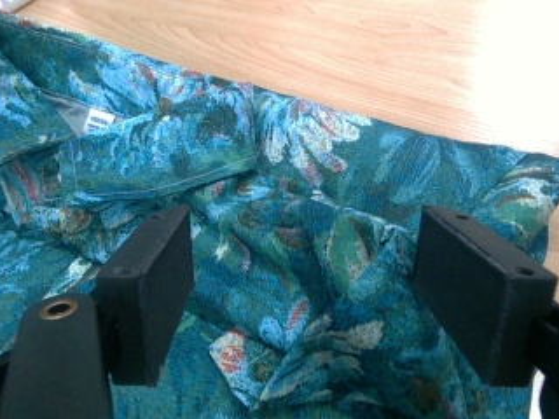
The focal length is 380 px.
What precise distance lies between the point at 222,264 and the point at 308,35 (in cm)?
19.4

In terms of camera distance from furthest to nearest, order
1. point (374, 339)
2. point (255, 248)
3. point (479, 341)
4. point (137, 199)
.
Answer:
1. point (137, 199)
2. point (255, 248)
3. point (374, 339)
4. point (479, 341)

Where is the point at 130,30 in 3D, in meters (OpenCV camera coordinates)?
(-0.123, -0.147, 0.308)

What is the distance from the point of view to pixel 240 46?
0.275m

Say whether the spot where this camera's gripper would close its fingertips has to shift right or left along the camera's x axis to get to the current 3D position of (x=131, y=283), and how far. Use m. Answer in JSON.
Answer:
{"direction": "left", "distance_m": 0.033}

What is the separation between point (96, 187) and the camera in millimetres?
176

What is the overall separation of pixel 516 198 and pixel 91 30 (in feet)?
1.099

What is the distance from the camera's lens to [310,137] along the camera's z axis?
0.620 ft

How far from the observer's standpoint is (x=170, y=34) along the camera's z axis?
0.975ft

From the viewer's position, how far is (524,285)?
0.212 ft

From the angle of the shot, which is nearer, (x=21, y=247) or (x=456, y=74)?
(x=21, y=247)

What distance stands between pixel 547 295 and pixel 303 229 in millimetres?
82

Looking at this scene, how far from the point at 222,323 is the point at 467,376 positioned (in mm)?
89

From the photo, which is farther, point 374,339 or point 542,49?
point 542,49

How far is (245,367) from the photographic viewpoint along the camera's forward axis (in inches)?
5.50

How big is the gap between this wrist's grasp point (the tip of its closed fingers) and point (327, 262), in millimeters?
15

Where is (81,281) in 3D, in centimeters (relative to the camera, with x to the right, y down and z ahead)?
(-8.5, 3.1, 16.0)

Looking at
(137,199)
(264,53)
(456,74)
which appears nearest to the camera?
(137,199)

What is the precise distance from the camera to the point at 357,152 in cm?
17.8

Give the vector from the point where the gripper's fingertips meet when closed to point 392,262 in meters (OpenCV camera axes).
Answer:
(0.020, 0.006, -0.023)

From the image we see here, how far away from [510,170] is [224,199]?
122 millimetres

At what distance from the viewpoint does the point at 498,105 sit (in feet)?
0.697

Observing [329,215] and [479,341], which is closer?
[479,341]

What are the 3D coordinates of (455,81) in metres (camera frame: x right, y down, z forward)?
(0.105, -0.077, 0.228)

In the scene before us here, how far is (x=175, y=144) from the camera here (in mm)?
181

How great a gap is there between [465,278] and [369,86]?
18.2 cm

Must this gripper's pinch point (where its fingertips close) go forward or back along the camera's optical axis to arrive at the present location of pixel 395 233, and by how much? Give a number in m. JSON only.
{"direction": "back", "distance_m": 0.025}
